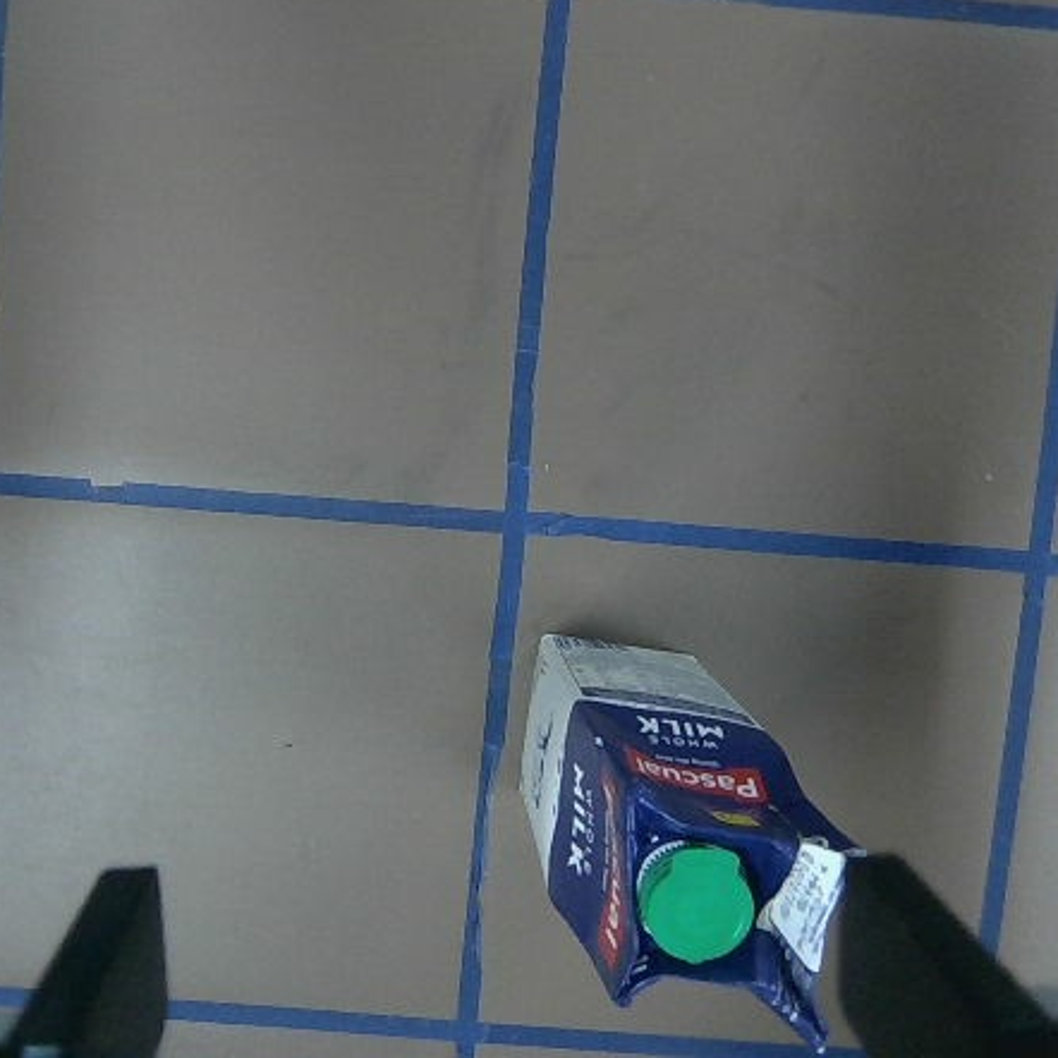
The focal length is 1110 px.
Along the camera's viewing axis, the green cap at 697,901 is 12 in out.
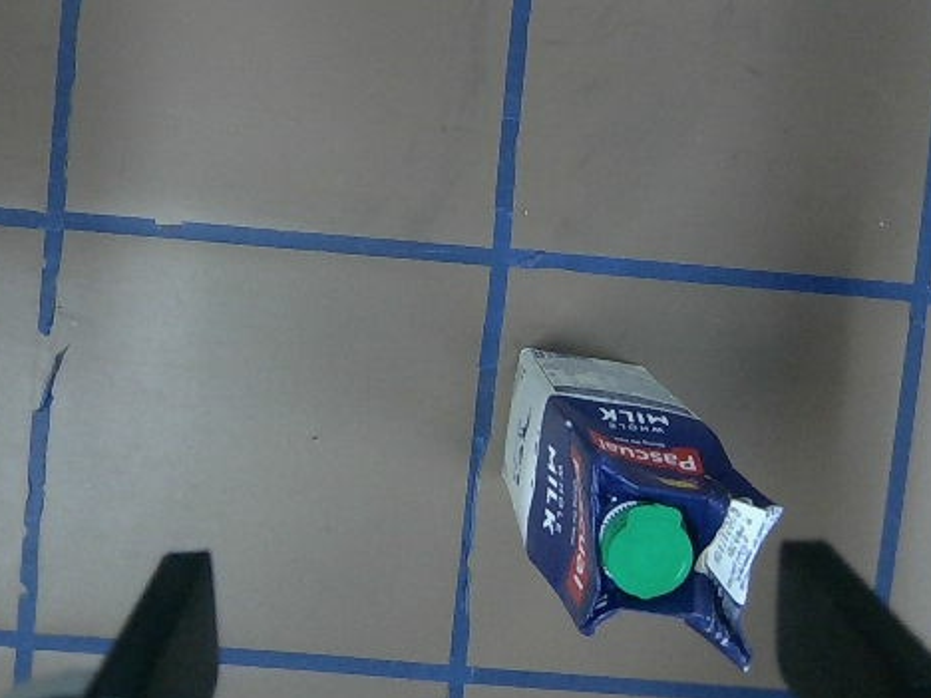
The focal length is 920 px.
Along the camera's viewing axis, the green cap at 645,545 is 13 in out.
